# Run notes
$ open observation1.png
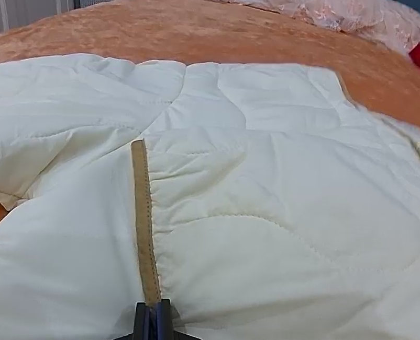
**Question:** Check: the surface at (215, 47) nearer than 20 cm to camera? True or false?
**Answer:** false

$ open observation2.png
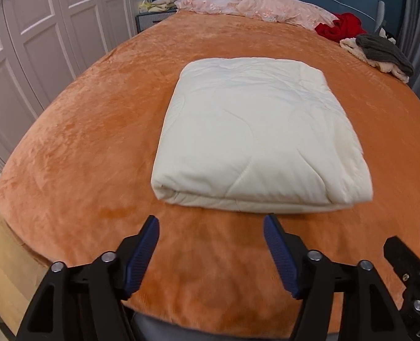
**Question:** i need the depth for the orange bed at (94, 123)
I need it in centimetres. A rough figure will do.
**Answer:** approx. 33 cm

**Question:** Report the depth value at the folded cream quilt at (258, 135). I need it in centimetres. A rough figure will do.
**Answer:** approx. 18 cm

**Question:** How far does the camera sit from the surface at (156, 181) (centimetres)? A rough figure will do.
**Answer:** approx. 19 cm

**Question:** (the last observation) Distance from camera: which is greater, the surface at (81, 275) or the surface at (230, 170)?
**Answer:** the surface at (230, 170)

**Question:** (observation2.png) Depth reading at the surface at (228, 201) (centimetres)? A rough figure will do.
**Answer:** approx. 21 cm

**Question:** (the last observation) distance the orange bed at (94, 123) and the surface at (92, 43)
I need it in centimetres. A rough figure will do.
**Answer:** approx. 126 cm

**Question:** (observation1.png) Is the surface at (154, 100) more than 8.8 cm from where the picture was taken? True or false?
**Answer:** true

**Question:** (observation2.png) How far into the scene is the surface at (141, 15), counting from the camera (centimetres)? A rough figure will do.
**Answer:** approx. 131 cm

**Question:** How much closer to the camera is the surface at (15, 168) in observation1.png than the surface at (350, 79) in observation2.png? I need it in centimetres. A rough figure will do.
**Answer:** 36 cm

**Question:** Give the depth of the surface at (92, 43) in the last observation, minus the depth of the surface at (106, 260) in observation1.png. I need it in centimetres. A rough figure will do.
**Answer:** 88 cm

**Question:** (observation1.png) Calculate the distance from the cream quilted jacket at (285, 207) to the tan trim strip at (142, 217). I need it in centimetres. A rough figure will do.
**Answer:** approx. 6 cm

